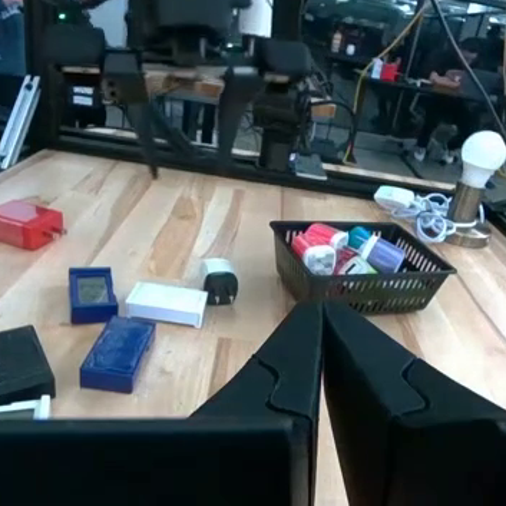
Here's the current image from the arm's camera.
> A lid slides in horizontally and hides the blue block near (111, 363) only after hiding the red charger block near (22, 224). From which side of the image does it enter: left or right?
Left
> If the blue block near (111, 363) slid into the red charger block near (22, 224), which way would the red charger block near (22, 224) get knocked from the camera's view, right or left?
Left
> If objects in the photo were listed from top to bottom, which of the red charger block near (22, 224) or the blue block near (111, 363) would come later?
The blue block
